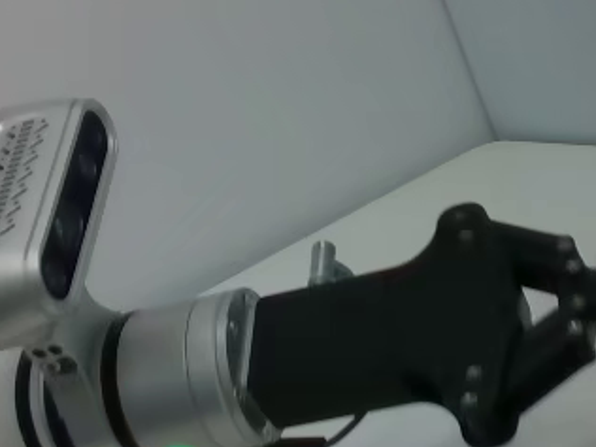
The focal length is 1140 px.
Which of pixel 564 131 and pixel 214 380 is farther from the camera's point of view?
pixel 564 131

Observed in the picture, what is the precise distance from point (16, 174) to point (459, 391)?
167 mm

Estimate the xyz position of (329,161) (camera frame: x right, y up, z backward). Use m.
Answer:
(0.026, 0.052, -0.953)

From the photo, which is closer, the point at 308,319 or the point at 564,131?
the point at 308,319

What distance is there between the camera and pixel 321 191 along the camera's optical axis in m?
0.953

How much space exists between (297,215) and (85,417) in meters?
0.539

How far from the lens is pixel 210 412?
1.337 ft

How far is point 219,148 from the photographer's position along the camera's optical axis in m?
0.918

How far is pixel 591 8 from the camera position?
0.786 meters

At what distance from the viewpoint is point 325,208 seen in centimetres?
95.7

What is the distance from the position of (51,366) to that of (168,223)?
49.8 cm

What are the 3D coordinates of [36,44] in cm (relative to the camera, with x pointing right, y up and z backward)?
(-19.1, 13.2, -86.0)

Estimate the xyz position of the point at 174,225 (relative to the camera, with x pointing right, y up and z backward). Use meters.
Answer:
(-0.098, -0.002, -0.914)

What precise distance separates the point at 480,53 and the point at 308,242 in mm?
214

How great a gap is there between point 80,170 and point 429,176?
59.7 centimetres

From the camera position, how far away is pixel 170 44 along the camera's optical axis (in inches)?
35.18

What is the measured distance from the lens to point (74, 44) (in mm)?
869

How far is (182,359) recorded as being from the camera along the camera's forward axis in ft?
1.348

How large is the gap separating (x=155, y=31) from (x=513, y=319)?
1.869 feet

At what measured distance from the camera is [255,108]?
0.924 meters

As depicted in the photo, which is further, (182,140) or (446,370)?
(182,140)
